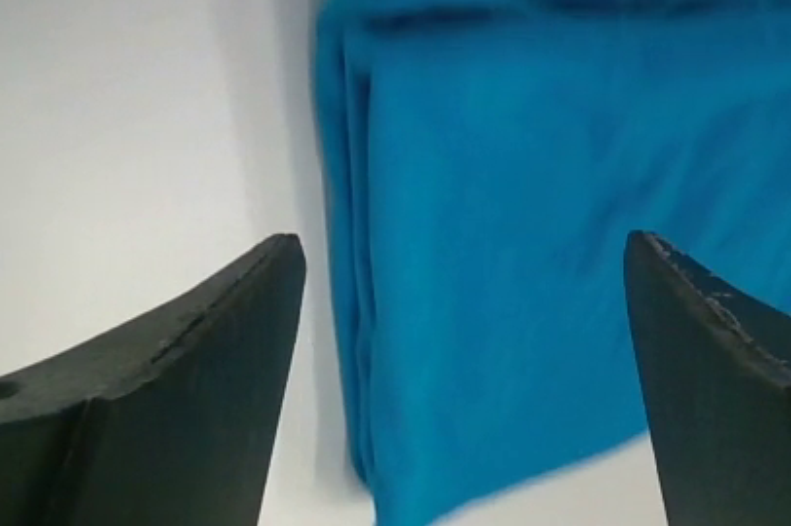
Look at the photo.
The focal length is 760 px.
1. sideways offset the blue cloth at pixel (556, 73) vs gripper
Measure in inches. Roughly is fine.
My estimate is 1 in right.
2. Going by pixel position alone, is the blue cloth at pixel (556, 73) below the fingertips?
No.
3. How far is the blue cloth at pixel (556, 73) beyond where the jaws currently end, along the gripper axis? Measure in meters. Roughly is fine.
0.09 m ahead.
